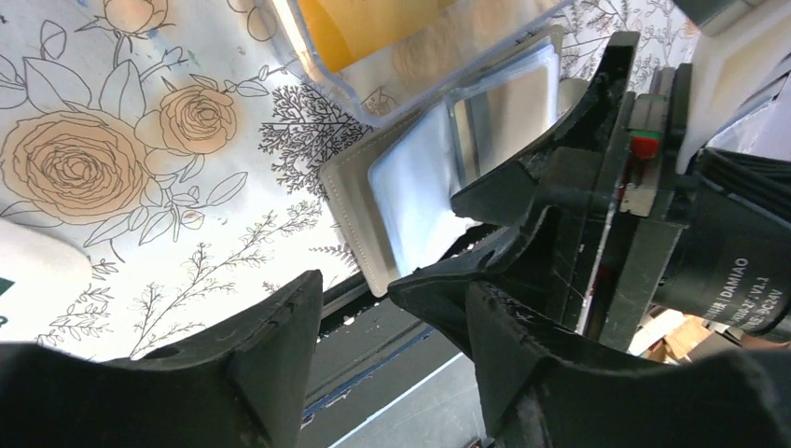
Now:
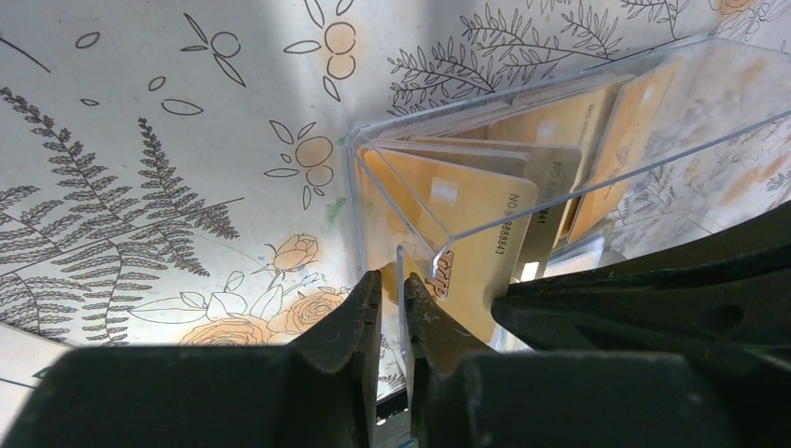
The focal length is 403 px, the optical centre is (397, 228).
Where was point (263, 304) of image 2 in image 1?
[116, 94]
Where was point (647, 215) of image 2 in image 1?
[603, 33]
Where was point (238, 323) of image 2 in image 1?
[87, 123]
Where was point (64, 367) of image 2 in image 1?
on the gripper
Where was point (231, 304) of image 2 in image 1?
[64, 85]
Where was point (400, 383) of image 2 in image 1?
[354, 260]
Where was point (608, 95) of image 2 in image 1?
out of view
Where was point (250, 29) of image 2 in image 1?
out of view
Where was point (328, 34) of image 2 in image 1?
out of view
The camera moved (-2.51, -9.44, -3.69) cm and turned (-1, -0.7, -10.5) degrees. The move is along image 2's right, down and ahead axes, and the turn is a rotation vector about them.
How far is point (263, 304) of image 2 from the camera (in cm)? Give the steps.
Same point in image 1: (116, 94)
Lens distortion: small
Without the rotation = (116, 94) rotated by (1, 0.7, 10.5) degrees = (151, 39)
Disparity in y = 39 − 304 = -265 px
Pixels from centre = 39 − 228 = -189 px
Depth = (focal length × move down − pixels from centre × move ahead) ÷ disparity = (403 × (-9.44) − (-189) × (-3.69)) ÷ (-265) = (-3804.32 − 697.41) ÷ (-265) = -4501.73 ÷ (-265) = 17.0 cm
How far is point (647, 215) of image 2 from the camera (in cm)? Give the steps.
Same point in image 1: (603, 33)
Lens distortion: small
Without the rotation = (603, 33) rotated by (1, 0.7, 10.5) degrees = (644, 65)
Disparity in y = 65 − 215 = -150 px
Pixels from centre = 65 − 228 = -163 px
Depth = (focal length × move down − pixels from centre × move ahead) ÷ disparity = (403 × (-9.44) − (-163) × (-3.69)) ÷ (-150) = (-3804.32 − 601.47) ÷ (-150) = -4405.79 ÷ (-150) = 29.4 cm
